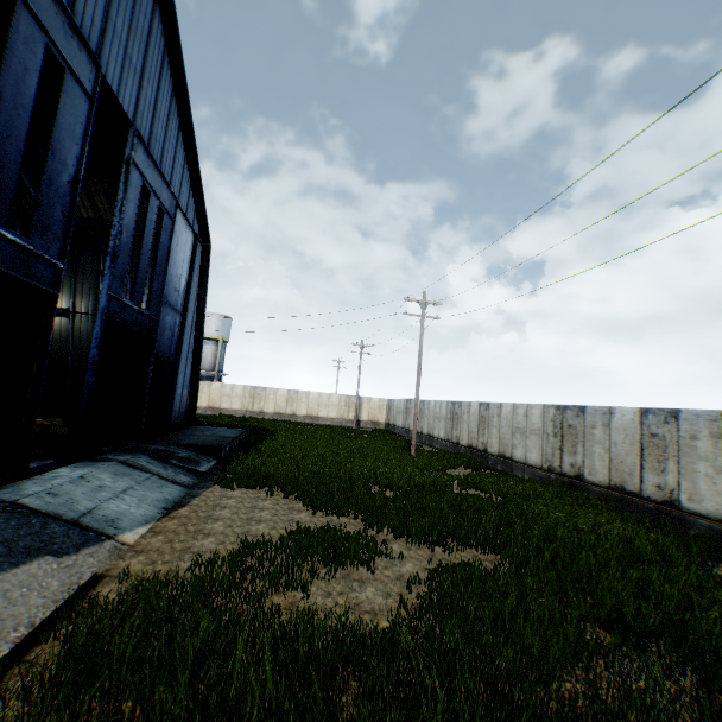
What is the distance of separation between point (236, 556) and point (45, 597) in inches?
105

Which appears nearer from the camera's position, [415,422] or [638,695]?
[638,695]

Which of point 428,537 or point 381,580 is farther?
point 428,537

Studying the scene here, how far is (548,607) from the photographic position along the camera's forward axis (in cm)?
571

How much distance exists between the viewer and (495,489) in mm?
14481

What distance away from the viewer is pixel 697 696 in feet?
14.8

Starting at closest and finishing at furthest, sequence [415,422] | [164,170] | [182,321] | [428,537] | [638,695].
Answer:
[638,695] < [428,537] < [164,170] < [182,321] < [415,422]

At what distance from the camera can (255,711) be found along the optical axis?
10.7 feet

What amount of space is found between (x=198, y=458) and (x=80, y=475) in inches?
222

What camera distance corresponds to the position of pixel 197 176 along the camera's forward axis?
1893cm

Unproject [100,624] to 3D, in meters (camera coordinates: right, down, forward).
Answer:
(-3.05, 3.08, 4.45)

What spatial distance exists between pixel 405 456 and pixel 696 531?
12269mm

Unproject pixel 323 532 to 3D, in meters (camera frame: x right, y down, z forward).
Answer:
(-0.84, 3.82, 8.49)

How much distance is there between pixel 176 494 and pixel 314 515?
4.02m

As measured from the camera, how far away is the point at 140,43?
12147mm

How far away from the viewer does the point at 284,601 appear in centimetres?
585

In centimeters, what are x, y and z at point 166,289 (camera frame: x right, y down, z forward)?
(-880, -324, 1706)

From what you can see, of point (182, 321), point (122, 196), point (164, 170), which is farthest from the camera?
point (182, 321)

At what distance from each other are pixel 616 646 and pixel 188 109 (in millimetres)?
21597

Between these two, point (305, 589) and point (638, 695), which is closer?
point (638, 695)

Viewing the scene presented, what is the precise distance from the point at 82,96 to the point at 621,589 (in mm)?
16111

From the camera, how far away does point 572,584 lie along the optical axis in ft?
23.1

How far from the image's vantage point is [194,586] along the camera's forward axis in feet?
17.7
